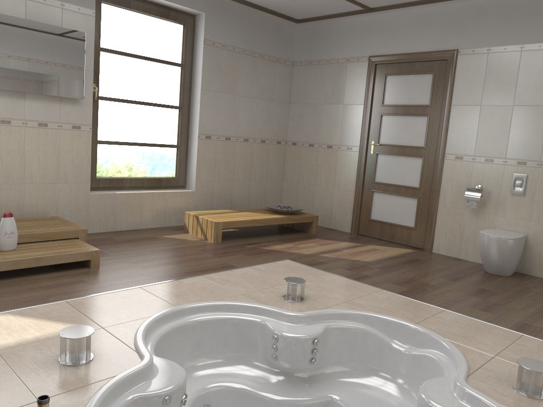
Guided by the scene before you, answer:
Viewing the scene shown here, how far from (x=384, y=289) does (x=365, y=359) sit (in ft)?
2.46

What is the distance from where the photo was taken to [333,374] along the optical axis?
2950 millimetres

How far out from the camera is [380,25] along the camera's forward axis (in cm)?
543

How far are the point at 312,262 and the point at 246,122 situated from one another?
94.3 inches

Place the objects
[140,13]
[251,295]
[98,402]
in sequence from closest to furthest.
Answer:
[98,402], [251,295], [140,13]

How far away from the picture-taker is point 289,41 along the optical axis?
628 centimetres

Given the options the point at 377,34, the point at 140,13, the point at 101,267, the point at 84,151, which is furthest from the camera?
the point at 377,34

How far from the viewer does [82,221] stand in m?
4.62

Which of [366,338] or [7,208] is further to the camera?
[7,208]

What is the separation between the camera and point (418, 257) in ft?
15.8

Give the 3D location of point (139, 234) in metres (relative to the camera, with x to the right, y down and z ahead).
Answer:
(-1.35, 0.32, 4.82)

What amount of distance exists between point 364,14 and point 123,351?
15.5ft

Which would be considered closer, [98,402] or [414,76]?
[98,402]

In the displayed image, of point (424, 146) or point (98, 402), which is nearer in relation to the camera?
point (98, 402)

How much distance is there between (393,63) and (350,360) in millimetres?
3609

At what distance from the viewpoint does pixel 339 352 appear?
2980 mm

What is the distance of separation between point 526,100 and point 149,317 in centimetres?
387

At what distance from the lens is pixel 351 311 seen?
9.91 ft

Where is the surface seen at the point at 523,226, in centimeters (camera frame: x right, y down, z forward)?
(239, 22, 445)

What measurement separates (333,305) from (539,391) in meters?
1.30

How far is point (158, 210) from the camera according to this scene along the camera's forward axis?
17.1 feet

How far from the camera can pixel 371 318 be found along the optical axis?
2992 mm

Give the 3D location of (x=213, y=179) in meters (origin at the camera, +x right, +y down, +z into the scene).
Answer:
(-0.70, -0.29, 5.71)
